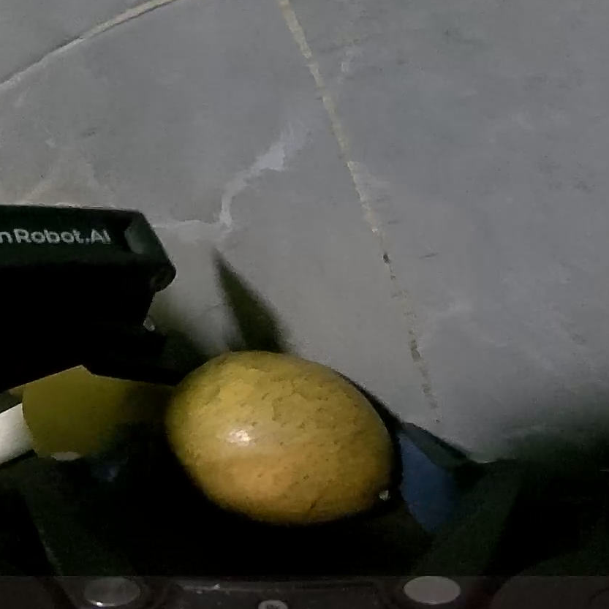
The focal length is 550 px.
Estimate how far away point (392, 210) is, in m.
0.088
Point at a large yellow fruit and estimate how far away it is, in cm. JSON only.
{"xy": [276, 436], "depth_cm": 11.6}
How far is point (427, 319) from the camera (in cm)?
10.3
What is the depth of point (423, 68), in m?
0.066
